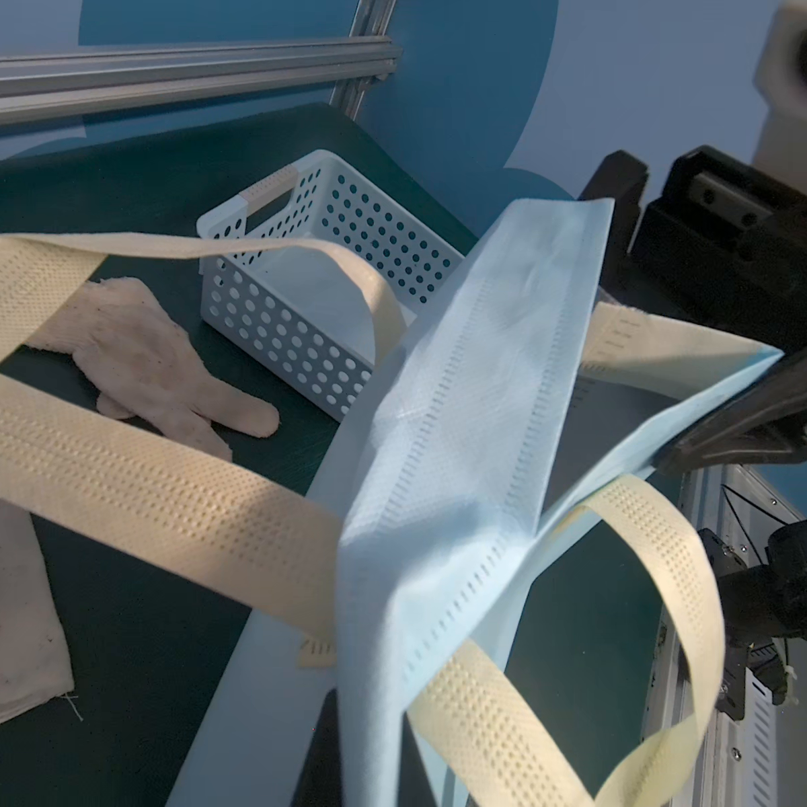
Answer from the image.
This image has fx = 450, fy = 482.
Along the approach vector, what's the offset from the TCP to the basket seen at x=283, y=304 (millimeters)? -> around 276 millimeters
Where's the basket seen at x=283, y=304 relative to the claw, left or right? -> left
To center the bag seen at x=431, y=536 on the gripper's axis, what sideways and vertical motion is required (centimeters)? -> right 1.1 centimeters / up 3.4 centimeters
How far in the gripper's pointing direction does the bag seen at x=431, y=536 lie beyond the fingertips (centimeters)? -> around 0.6 centimeters
